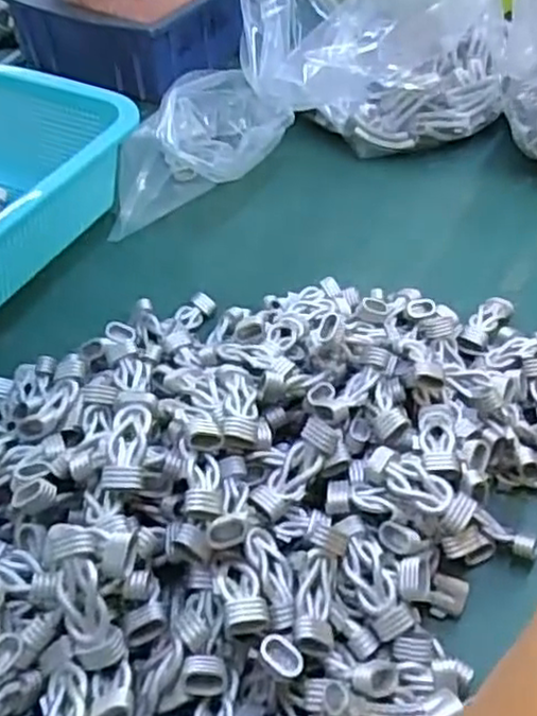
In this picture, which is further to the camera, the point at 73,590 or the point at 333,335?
the point at 333,335

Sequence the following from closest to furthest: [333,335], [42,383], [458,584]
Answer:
[458,584] < [333,335] < [42,383]

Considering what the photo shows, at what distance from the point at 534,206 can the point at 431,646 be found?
326 mm

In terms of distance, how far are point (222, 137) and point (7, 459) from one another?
11.45 inches

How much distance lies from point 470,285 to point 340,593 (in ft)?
0.727

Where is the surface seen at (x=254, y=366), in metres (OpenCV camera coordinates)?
(-0.006, 0.003, 0.341)

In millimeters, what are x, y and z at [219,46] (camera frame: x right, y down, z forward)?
(-45, -280, 638)

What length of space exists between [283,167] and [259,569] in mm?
327

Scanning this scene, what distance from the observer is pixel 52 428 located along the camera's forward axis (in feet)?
1.091

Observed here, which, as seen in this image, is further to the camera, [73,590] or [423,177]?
[423,177]

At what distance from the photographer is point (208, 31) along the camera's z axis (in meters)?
0.625

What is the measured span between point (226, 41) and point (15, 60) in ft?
0.658

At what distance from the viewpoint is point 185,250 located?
1.579 feet

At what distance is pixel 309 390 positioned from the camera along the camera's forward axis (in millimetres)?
335

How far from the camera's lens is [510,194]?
50.1 centimetres

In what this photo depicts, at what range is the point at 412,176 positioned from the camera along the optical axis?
0.522 m

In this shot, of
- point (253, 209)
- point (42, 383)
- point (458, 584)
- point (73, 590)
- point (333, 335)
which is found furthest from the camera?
point (253, 209)

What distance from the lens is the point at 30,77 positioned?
494mm

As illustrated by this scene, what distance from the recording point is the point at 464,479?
0.962 ft

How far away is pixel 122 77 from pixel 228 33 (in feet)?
0.355

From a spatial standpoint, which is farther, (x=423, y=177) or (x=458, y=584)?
(x=423, y=177)

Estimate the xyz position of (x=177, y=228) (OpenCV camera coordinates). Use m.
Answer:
(-0.060, -0.087, 0.488)

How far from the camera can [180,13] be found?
577 mm
